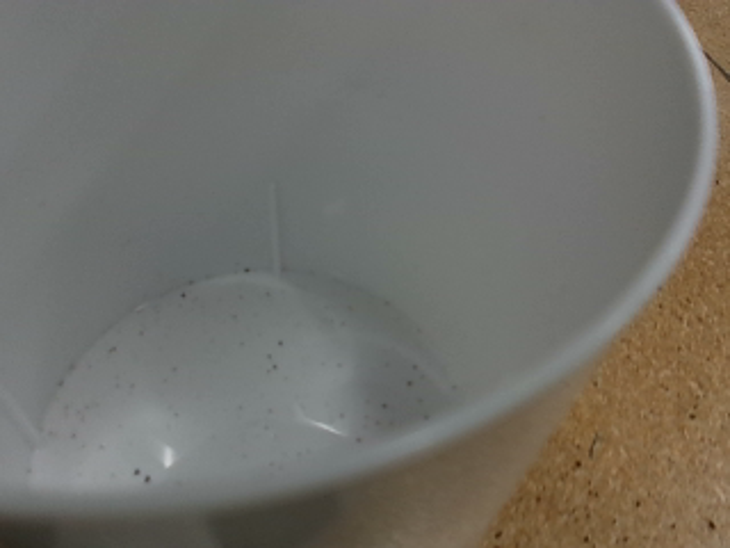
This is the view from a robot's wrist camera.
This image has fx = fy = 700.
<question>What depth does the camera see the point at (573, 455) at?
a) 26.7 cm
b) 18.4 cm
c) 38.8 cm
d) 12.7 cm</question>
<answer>b)</answer>
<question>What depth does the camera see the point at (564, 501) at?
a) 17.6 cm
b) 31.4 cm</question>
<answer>a)</answer>
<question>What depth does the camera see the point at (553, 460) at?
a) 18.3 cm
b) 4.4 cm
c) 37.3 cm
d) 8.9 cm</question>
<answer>a)</answer>
